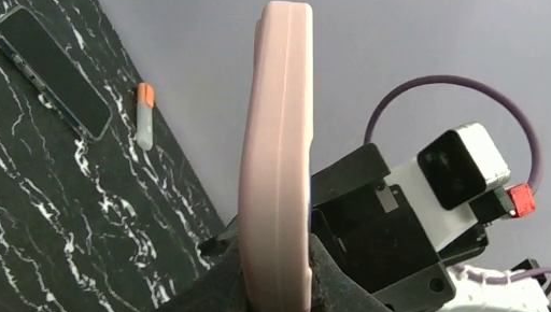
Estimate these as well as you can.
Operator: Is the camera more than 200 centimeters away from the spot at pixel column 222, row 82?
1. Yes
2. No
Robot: 2
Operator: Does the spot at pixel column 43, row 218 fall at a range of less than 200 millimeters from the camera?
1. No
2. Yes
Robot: 1
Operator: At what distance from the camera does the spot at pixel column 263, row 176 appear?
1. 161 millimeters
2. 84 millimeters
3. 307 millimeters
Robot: 2
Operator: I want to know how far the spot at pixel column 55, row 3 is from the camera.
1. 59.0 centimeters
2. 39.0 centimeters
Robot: 1
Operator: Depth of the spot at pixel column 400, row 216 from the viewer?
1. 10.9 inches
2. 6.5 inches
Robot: 1
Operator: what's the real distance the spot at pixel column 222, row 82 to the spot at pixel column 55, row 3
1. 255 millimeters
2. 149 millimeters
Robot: 1
